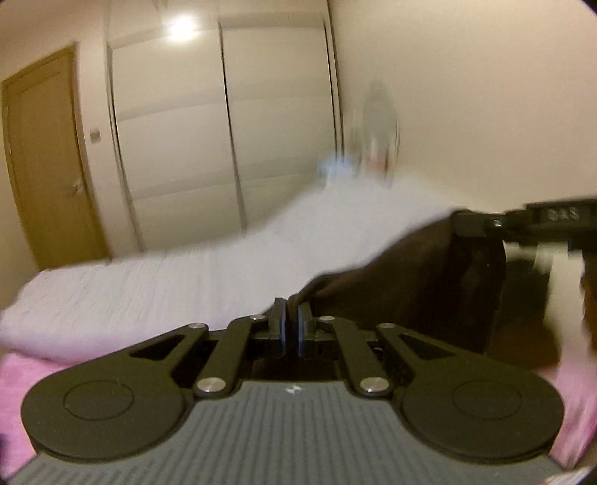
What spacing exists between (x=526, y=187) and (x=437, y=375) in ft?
3.530

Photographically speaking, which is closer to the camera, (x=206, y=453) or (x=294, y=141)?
(x=206, y=453)

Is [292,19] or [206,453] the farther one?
[292,19]

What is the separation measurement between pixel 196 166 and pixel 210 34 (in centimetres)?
100.1

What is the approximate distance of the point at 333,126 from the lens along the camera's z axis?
2.030m

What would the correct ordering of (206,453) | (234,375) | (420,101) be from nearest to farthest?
(206,453), (234,375), (420,101)

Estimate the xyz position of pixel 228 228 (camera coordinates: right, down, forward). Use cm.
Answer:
(-50.8, -10.6, 208.9)

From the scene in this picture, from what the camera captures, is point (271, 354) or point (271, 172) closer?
point (271, 354)

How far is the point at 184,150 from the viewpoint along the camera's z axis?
177.6 cm

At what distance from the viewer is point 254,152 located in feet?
6.371

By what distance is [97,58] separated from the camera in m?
1.261

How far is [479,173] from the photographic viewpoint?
95.8 cm

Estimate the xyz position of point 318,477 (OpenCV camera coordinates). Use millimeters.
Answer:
(4, 41, 35)

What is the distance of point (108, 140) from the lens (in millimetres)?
1544

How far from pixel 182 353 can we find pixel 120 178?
2083 millimetres

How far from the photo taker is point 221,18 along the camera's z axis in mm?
1449

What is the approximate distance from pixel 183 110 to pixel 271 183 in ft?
2.816

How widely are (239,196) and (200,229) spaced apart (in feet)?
1.280

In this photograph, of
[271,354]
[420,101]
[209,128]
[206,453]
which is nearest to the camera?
[206,453]

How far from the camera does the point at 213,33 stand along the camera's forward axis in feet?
4.888

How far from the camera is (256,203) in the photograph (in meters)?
2.086

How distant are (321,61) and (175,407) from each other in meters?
2.263

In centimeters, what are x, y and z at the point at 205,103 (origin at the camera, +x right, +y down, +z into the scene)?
(-62.8, -96.6, 169.1)
